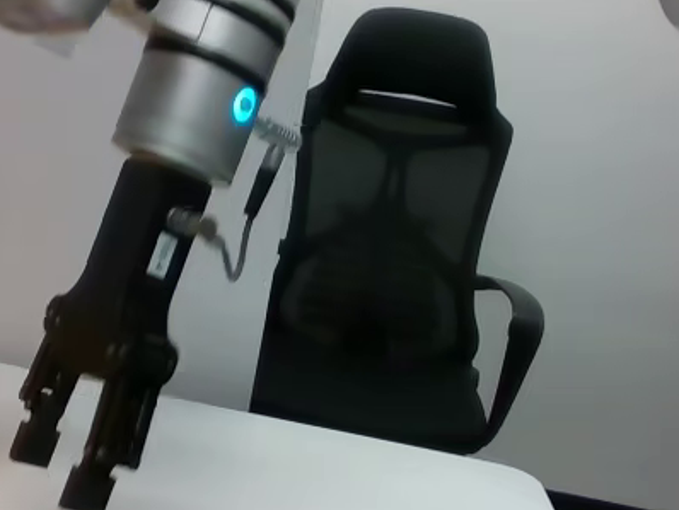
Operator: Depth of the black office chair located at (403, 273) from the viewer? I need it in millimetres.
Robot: approximately 2329 mm
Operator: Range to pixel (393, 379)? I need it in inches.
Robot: approximately 86.8 in
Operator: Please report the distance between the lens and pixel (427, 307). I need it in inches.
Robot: approximately 91.6 in
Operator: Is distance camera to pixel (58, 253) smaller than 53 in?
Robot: yep
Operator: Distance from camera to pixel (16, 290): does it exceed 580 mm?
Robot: yep
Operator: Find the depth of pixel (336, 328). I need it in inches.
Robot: approximately 92.0 in
